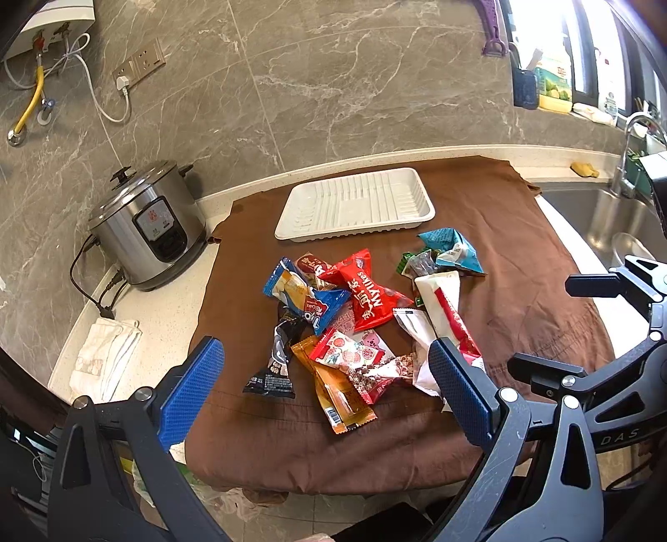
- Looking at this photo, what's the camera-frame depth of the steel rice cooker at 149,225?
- It's about 38.8 centimeters away.
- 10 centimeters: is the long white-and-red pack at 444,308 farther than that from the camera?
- yes
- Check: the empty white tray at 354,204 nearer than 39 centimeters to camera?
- no
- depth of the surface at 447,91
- It's 43.1 centimeters away.
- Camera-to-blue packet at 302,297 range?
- Depth: 30.5 centimeters.
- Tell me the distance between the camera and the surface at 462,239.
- It's roughly 29.6 centimeters from the lens.
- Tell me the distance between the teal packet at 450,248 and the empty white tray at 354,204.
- approx 24.9 centimeters
